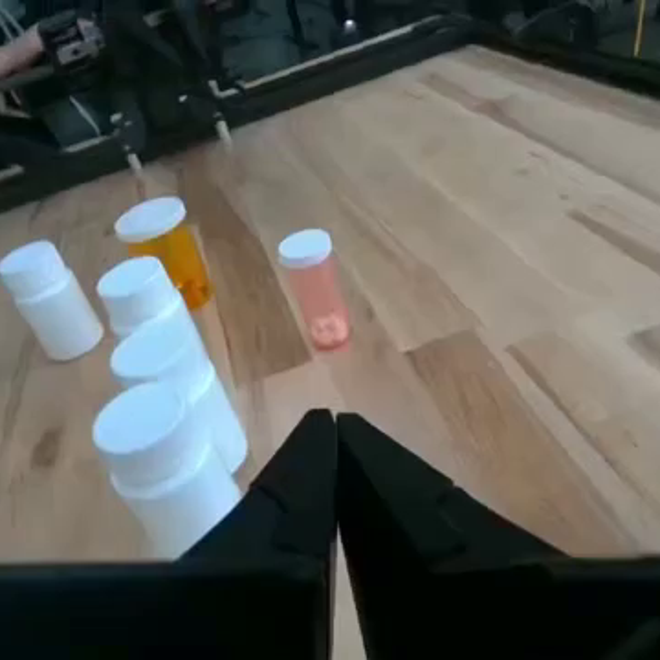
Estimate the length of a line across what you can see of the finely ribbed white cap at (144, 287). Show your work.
Physical size: about 3.4 cm
Endpoints: (105, 308), (167, 275)
Size in pixels = sqrt((167 - 105)^2 + (308 - 275)^2) = 70 px
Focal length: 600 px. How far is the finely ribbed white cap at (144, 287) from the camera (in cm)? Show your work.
Depth = focal length * physical size / size in pixels = 600 * 3.4 / 70 = 29.1 cm
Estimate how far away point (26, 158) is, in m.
0.670
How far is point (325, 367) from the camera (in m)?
0.313
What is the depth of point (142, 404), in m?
0.217
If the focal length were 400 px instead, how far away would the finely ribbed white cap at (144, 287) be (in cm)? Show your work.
Depth = focal length * physical size / size in pixels = 400 * 3.4 / 70 = 19.4 cm
